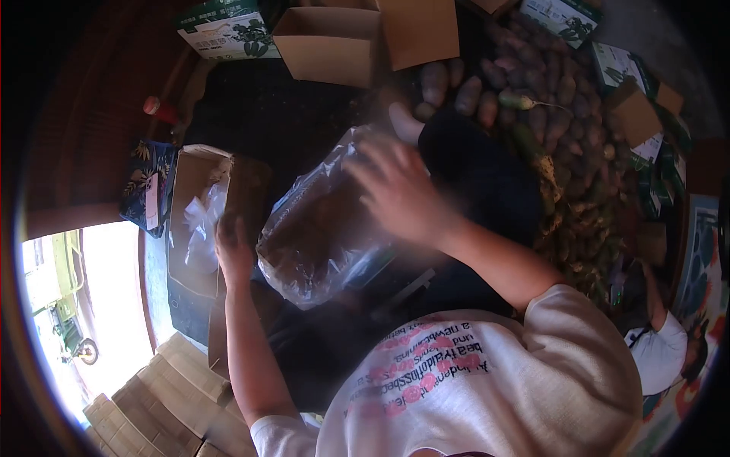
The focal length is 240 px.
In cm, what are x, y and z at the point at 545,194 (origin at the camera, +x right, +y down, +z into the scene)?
(54.4, -11.0, 64.0)

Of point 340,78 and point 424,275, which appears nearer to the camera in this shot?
point 340,78

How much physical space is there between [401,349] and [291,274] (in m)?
0.21

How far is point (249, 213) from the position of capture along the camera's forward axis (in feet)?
1.60

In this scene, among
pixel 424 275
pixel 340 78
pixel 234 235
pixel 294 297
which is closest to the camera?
pixel 234 235

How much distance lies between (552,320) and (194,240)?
0.67m

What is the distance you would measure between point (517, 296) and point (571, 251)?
2.535 ft

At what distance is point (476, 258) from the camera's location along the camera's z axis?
268 millimetres

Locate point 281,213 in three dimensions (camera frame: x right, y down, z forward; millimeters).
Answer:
(-166, -23, 361)

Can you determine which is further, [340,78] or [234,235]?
[340,78]

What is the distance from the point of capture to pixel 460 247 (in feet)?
0.86

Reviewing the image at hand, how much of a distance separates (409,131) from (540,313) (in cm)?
48.8

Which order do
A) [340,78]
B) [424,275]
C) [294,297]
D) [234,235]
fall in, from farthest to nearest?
1. [424,275]
2. [340,78]
3. [294,297]
4. [234,235]

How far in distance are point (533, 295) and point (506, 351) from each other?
0.11m

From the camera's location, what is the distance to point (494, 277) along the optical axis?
27.9 centimetres

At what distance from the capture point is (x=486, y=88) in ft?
2.15

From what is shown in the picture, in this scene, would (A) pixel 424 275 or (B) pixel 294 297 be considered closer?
(B) pixel 294 297

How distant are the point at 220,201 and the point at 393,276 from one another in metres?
0.54

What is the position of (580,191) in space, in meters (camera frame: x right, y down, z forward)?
(0.766, -0.139, 0.656)

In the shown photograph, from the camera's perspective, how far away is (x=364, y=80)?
59.2 cm

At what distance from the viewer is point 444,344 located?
0.25m

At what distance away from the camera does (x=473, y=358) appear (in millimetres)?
208

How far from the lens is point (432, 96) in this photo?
24.72 inches
